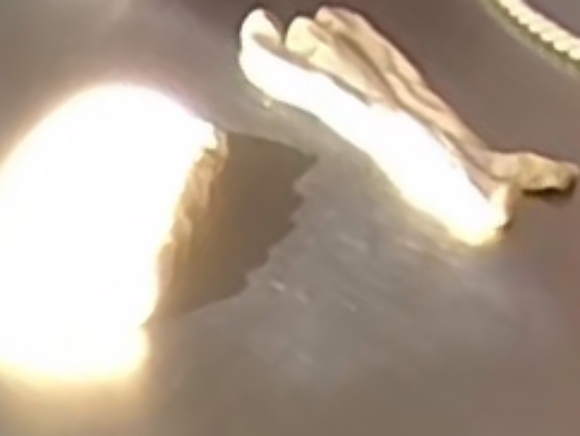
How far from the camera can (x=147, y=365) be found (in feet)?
2.491

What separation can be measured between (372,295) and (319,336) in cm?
4.4

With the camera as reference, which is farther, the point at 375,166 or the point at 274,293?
the point at 375,166

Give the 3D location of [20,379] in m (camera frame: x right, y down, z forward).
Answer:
(-0.149, 0.089, 0.764)

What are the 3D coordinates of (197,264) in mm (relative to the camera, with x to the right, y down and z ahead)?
(-53, 27, 793)

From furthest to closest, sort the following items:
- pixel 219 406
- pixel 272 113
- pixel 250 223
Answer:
pixel 272 113 > pixel 250 223 > pixel 219 406

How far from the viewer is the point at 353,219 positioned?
2.820ft

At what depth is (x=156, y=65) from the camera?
0.953 meters

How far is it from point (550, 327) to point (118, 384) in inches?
10.31

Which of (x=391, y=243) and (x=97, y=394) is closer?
(x=97, y=394)

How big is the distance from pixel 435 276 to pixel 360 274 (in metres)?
0.045

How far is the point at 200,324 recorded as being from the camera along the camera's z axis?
0.774 meters

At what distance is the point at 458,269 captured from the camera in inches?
32.88

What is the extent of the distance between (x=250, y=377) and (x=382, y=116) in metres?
0.254

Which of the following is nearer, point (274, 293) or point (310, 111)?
point (274, 293)

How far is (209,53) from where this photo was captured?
39.12 inches

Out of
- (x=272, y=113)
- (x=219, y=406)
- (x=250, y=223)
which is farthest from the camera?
(x=272, y=113)

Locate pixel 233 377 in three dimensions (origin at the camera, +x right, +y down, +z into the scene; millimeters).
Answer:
(-31, 87, 757)

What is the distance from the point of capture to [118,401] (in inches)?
29.65

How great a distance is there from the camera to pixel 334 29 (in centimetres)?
99.5

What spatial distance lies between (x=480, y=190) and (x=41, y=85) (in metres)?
0.288

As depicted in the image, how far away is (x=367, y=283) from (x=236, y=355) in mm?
94

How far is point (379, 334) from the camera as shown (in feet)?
2.533
